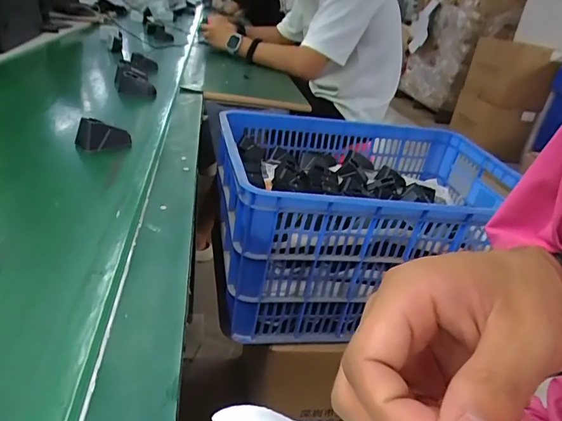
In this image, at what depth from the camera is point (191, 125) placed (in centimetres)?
71.4

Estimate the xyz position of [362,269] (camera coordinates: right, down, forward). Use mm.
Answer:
(138, 99, 712)

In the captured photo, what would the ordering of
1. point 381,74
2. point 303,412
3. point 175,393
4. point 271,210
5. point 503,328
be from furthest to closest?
point 381,74 > point 303,412 > point 271,210 > point 175,393 > point 503,328

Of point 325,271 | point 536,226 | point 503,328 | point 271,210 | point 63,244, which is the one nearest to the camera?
point 503,328

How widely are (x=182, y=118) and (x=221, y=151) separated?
0.676ft

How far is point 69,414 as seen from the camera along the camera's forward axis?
25.1cm

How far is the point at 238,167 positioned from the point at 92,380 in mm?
418

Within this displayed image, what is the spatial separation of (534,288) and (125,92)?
0.854m

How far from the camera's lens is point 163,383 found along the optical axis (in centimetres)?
26.4

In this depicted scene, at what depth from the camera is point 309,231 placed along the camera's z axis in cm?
65.4

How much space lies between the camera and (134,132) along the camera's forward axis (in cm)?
100.7

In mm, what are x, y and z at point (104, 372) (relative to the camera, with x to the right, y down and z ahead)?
(-112, 103, 268)

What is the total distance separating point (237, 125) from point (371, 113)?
73.6cm

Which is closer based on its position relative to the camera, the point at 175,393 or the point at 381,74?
the point at 175,393

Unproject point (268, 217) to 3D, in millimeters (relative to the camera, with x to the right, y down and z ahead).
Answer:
(-18, 10, 620)

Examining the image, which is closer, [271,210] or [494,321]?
[494,321]

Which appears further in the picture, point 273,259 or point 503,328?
point 273,259

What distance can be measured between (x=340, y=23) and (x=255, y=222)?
890 millimetres

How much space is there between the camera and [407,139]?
1.006 meters

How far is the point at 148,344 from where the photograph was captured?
0.947ft

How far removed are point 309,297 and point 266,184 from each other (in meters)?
0.255

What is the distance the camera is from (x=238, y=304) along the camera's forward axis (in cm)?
71.0

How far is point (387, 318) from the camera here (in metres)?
0.165
